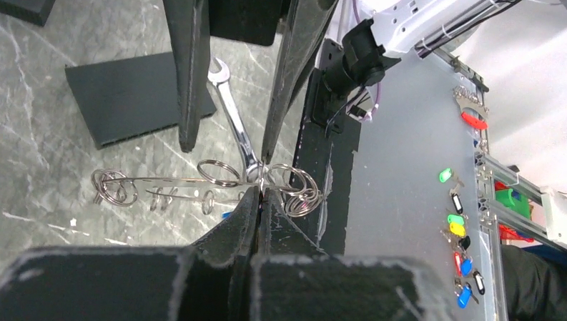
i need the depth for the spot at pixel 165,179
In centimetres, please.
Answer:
By my estimate, the spot at pixel 165,179 is 39.0 cm from the camera.
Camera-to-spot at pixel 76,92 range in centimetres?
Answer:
Along the camera's viewing axis, the spot at pixel 76,92 is 35.1 cm out.
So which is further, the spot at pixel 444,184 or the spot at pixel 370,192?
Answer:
Between the spot at pixel 444,184 and the spot at pixel 370,192, the more distant from the lens is the spot at pixel 444,184.
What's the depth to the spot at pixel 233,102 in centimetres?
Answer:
Along the camera's viewing axis, the spot at pixel 233,102 is 47.6 cm out.
